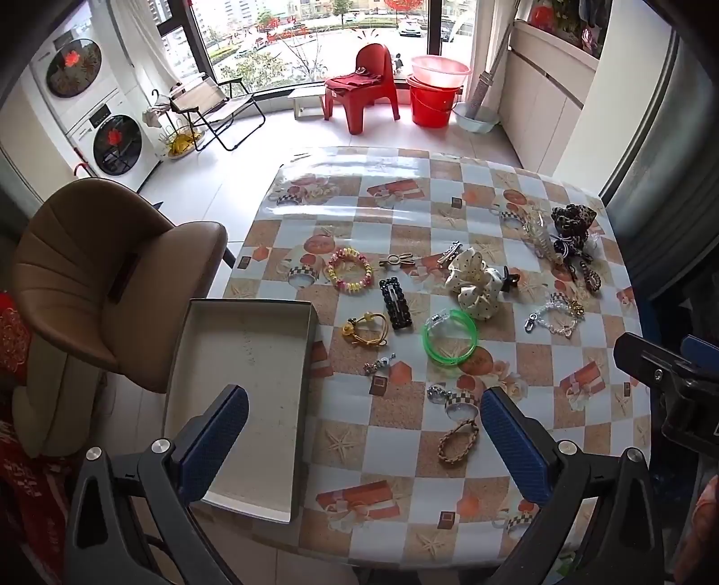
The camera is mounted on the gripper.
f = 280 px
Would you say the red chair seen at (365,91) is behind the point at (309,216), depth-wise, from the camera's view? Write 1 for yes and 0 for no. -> 1
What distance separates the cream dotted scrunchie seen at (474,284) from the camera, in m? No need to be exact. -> Maybe 0.38 metres.
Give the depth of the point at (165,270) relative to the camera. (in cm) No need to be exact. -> The depth is 62 centimetres.
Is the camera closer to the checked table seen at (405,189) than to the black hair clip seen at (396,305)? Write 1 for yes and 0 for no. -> 0
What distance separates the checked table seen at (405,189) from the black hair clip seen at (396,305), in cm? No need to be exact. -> Straight line: 24 centimetres.
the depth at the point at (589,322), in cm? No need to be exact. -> I'd say 36 centimetres.
